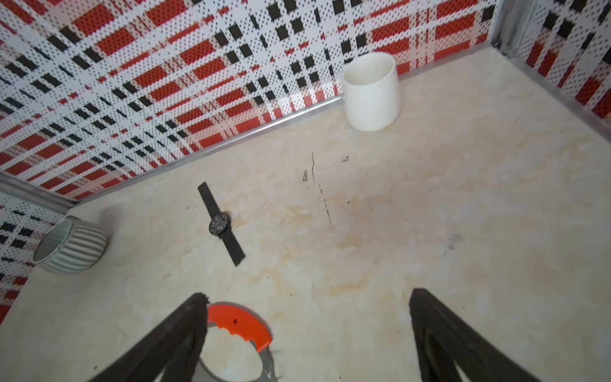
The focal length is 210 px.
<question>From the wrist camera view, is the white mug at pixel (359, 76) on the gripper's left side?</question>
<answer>no</answer>
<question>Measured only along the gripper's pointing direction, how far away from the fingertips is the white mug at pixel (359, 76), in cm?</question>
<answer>34.3 cm</answer>
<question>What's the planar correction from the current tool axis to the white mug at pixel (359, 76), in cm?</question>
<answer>8.6 cm right, 8.4 cm up</answer>
